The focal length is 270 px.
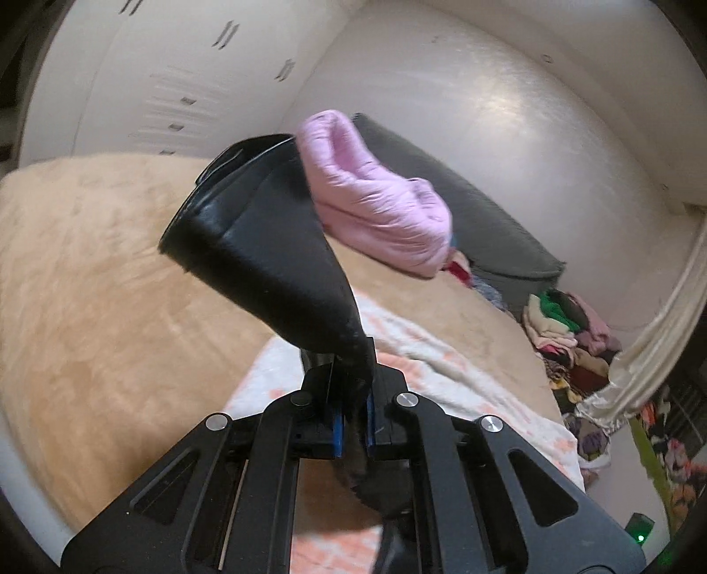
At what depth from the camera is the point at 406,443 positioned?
6.2 cm

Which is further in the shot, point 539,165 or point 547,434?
point 539,165

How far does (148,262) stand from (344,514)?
0.450 metres

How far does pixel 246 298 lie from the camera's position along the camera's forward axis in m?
0.049

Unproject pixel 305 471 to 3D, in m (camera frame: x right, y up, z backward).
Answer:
(-0.054, -0.213, -0.248)

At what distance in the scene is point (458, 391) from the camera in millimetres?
564

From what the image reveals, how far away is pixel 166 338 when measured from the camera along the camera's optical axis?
0.280 metres

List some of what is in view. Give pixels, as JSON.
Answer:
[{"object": "cuff", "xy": [226, 194]}]

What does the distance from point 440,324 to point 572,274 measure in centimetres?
197.3

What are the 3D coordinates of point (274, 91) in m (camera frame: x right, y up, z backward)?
(-0.692, 1.661, -1.885)

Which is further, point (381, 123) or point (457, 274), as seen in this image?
point (381, 123)

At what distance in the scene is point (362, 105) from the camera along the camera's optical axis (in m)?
2.056

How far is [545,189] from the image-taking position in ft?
5.903

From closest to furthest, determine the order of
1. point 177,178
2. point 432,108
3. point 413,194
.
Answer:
point 177,178, point 413,194, point 432,108

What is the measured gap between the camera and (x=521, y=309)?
1885 mm

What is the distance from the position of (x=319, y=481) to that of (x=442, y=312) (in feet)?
2.674

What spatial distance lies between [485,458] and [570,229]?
8.569 feet

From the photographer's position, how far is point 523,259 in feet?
6.063
